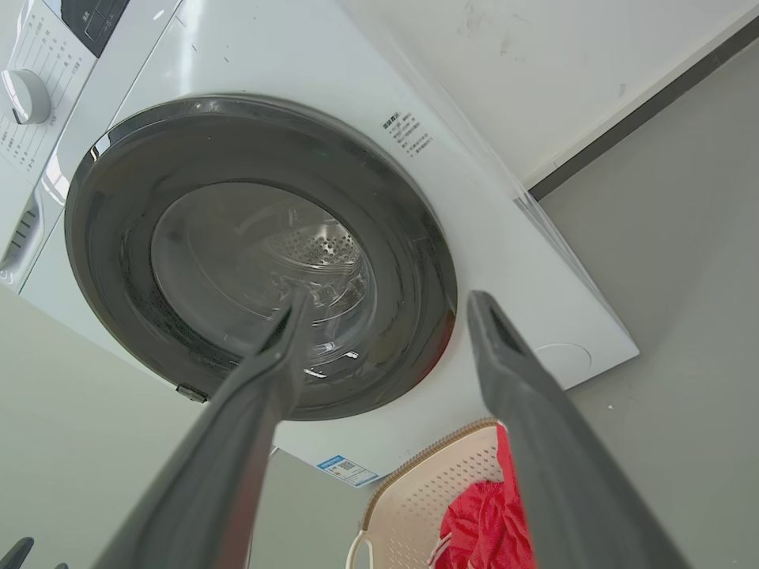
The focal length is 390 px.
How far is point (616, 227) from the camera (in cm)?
79.4
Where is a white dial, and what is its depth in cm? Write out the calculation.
Location: (28, 97)
Edge pixels: (19, 69), (37, 123)
Span in pixels = sqrt((37 - 19)^2 + (123 - 69)^2) = 57 px
Real span: about 5.5 cm
Depth = focal length * real span / span in pixels = 390 * 5.5 / 57 = 37.6 cm
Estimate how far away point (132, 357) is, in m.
0.617
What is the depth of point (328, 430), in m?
0.705
